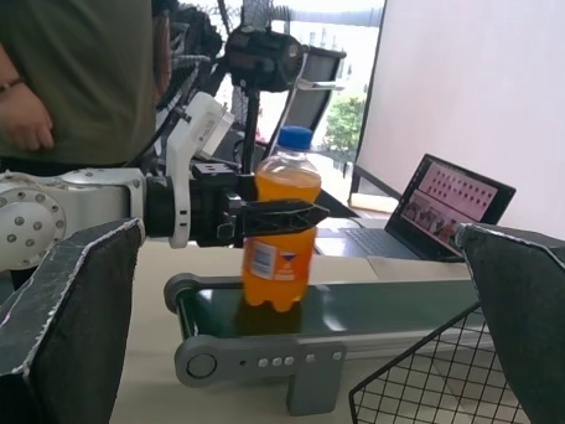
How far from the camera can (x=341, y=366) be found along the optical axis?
0.401 meters

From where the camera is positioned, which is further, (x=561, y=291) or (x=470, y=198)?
(x=470, y=198)

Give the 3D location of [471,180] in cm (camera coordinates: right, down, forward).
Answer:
(38.7, -6.6, 101.6)

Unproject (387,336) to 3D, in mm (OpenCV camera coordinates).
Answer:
(86, 102, 416)

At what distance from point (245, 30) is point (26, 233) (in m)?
0.904

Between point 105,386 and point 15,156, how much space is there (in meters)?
0.930

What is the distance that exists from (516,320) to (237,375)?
30.8 centimetres

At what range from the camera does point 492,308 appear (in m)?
0.095

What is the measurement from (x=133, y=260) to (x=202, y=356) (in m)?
0.276

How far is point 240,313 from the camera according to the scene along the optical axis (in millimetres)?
415

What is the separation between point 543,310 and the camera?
7.9cm

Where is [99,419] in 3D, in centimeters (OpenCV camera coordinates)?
(-2.8, 3.2, 7.6)

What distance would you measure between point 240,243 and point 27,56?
691 millimetres

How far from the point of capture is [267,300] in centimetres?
42.6

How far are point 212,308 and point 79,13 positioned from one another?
0.688 m

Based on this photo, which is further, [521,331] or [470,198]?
[470,198]

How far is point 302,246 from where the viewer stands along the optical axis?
0.410 metres

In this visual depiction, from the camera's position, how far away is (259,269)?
411mm

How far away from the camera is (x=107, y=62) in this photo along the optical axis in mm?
890

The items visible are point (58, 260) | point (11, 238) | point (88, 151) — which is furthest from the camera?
point (88, 151)

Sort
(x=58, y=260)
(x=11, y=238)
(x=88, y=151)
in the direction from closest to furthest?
1. (x=58, y=260)
2. (x=11, y=238)
3. (x=88, y=151)

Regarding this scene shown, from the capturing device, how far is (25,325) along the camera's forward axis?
6.2 cm

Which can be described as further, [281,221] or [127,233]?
[281,221]
